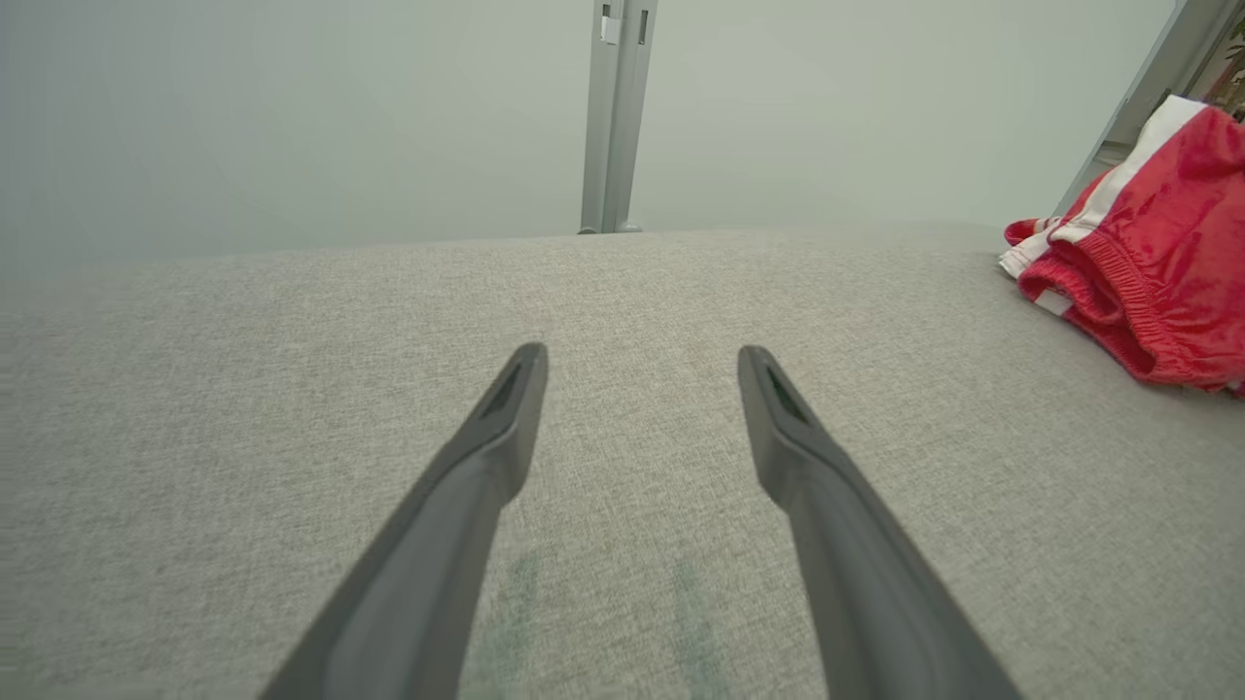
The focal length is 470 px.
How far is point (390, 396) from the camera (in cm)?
18.7
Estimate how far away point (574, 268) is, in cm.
29.7
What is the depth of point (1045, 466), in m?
0.199
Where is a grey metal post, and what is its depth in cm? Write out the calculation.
Pixel: (614, 118)
Endpoints: (587, 114), (640, 119)
Span in the image = √((640 - 587)² + (119 - 114)²) = 53 px
Real span ≈ 7.0 cm
Depth = focal length · real span / span in the image = 470 · 7.0 / 53 = 62.1 cm
